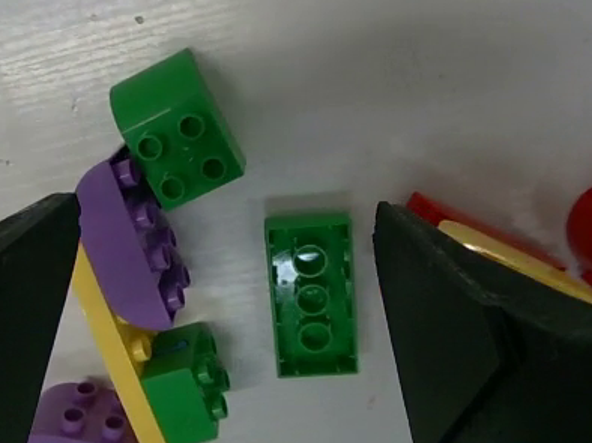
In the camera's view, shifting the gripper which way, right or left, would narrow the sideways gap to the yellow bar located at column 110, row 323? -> left
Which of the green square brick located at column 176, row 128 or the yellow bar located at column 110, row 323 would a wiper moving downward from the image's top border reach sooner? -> the green square brick
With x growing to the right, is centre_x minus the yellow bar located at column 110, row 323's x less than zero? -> no
